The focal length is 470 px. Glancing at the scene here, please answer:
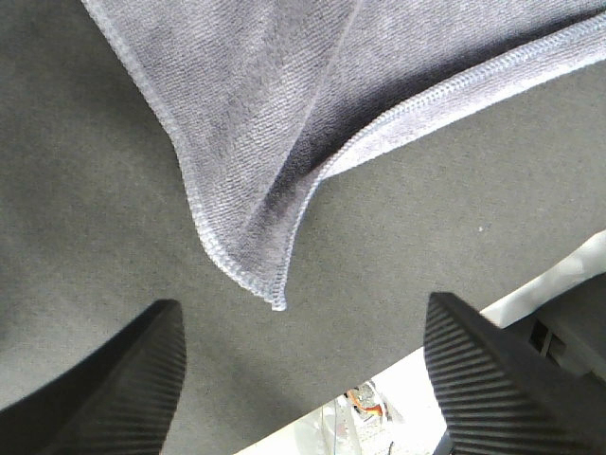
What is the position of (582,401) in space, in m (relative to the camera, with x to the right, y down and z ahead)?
(0.042, 0.029, 0.071)

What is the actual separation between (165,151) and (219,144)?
0.03 m

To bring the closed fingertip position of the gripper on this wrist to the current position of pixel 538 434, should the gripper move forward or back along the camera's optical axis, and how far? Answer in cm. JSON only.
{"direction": "back", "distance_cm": 5.1}

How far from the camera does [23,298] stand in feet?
0.76

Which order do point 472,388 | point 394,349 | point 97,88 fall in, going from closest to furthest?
point 472,388 < point 97,88 < point 394,349

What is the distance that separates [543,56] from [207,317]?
20.0cm

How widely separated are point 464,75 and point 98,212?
169mm

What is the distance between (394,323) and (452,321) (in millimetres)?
174

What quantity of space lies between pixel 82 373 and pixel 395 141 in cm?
16.1

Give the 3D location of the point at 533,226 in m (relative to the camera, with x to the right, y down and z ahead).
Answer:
(0.121, 0.010, 0.246)

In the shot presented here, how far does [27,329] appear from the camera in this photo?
0.24m

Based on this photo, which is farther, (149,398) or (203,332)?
(203,332)

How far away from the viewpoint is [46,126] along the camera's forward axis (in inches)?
7.54

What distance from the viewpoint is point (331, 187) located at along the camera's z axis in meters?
0.22

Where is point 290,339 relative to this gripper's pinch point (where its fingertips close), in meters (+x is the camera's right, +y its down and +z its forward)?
(-0.006, 0.044, 0.145)

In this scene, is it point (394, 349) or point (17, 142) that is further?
point (394, 349)

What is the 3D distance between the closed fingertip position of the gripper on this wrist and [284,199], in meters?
0.10

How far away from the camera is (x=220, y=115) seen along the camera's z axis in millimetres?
196

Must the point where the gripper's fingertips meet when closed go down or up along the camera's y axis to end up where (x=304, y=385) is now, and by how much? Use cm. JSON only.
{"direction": "down", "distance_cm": 7.7}

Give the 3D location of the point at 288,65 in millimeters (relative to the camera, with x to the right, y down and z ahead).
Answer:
(-5, -54, 180)

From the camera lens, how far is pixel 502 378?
0.08 meters

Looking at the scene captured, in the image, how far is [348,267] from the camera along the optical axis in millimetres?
246

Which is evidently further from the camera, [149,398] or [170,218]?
[170,218]

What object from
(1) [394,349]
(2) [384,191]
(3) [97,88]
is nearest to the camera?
(3) [97,88]

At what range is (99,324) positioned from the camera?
0.800 ft

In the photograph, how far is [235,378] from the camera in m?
0.28

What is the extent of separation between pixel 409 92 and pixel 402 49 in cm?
1.9
